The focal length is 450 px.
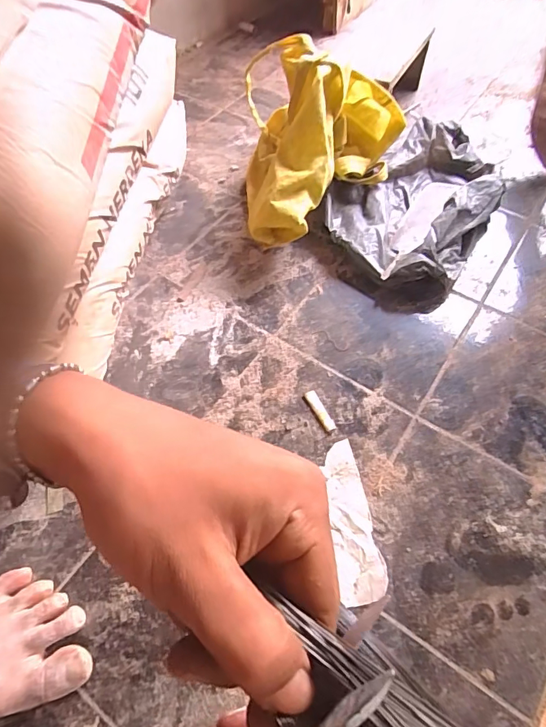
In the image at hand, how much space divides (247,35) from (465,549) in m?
1.184

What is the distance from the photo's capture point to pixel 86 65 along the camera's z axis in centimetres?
33.7

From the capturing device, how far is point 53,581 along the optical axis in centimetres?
43.1

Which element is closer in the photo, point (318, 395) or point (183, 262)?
point (318, 395)

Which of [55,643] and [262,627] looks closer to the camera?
[262,627]

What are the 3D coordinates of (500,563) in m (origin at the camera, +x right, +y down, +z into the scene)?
(0.218, 0.192, 0.427)

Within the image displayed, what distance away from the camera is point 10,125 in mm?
281

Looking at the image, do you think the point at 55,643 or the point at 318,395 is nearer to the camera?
the point at 55,643

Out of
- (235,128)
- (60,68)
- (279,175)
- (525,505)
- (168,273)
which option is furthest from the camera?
(235,128)

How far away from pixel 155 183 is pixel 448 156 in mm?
480

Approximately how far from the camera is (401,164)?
72.8 centimetres

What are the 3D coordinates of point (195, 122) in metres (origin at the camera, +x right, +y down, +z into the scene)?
(-0.152, -0.474, 0.874)

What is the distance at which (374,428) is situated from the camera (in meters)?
0.509

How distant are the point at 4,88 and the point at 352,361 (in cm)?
42.3

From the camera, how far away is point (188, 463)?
15.1 centimetres

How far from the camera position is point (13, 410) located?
156mm

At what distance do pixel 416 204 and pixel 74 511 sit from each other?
25.38 inches

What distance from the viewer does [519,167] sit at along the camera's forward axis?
2.556 feet

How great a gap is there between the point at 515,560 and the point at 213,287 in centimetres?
48.2

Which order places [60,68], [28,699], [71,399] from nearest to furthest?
1. [71,399]
2. [60,68]
3. [28,699]

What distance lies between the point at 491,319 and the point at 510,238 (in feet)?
0.575

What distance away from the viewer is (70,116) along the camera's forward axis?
1.059 feet

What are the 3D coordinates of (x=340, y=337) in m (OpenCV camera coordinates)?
(0.089, -0.033, 0.580)
